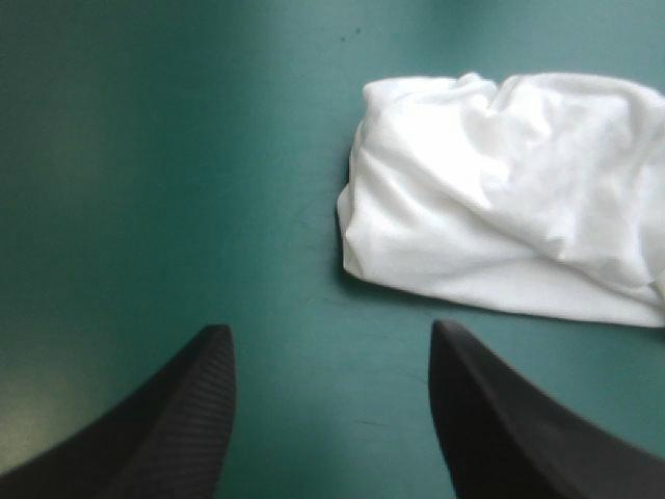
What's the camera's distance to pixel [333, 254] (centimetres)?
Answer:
Roughly 26.7 cm from the viewpoint.
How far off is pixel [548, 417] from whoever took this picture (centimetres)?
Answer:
The camera is 7.7 cm from pixel [548, 417].
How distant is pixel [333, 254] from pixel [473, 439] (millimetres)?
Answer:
Just about 179 mm.
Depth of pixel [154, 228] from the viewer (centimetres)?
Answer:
Estimated at 26.0 cm.
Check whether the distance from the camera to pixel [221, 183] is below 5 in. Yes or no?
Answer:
no
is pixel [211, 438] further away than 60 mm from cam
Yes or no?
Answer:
yes
